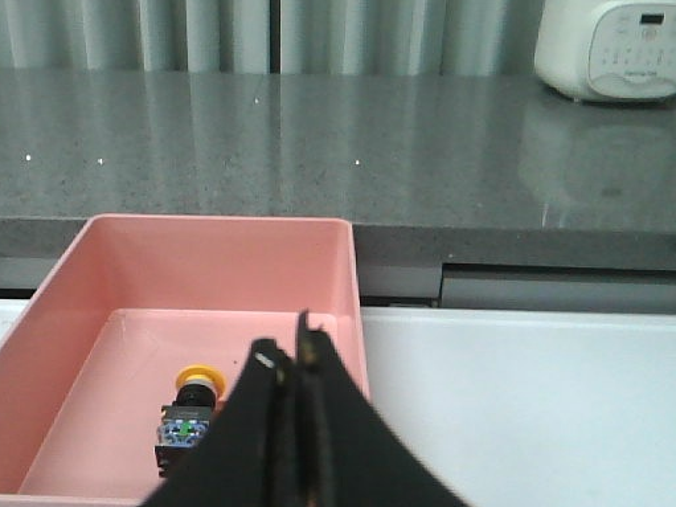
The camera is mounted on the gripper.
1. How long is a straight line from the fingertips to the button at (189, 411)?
37.0 cm
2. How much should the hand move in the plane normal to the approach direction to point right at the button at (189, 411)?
left 6.9 cm and down 22.7 cm
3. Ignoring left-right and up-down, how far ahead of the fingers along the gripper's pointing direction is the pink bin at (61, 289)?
36.3 cm
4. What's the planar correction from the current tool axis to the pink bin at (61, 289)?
left 17.9 cm and down 17.2 cm
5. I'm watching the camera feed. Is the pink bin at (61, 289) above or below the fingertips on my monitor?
above
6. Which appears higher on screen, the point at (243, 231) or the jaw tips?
the point at (243, 231)
